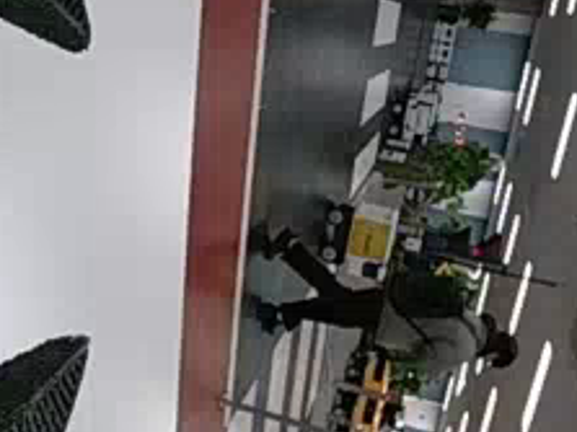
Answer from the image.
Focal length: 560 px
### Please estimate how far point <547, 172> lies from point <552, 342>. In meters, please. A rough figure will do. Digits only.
3.25

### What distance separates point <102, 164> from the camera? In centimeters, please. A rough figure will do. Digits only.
38

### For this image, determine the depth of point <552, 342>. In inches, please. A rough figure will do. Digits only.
254

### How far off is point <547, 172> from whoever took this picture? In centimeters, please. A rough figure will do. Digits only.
864

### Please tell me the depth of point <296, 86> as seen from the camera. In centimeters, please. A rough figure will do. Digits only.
374

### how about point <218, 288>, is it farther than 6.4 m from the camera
no

